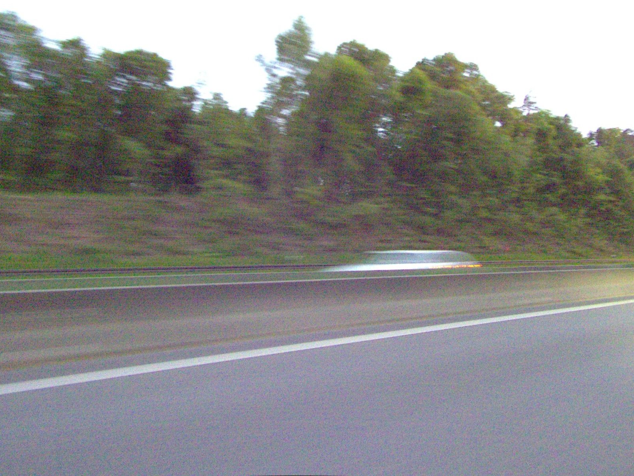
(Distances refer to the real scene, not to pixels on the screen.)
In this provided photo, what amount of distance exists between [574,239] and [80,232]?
72.8m

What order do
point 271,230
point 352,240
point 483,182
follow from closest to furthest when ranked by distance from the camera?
point 271,230
point 352,240
point 483,182

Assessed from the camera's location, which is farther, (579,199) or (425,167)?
(579,199)

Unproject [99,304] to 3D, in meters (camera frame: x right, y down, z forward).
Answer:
(-2.76, 0.81, 4.82)

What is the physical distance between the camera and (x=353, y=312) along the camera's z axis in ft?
22.9

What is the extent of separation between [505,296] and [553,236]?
215 ft

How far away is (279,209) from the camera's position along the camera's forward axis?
123 feet

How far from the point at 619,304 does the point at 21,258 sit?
27.7 metres

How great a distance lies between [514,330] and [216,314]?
17.1ft

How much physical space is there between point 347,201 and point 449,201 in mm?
13259

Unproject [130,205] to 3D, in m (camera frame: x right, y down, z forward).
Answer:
(-14.29, -2.39, 29.26)

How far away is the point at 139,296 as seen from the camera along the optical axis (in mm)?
5114

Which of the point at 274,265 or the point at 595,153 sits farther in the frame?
the point at 595,153

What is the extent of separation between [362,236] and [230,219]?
14030 millimetres

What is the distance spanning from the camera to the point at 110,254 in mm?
25231

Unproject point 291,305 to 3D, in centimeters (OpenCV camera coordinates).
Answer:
(-42, 105, 635)

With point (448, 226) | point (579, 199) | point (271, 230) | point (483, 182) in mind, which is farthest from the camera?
point (579, 199)

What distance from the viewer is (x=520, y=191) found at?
6917 cm

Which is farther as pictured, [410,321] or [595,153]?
[595,153]

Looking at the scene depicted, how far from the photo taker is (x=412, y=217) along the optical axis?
48691mm

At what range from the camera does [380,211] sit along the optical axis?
158ft

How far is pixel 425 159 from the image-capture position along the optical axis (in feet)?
170

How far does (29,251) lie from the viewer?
2367 centimetres
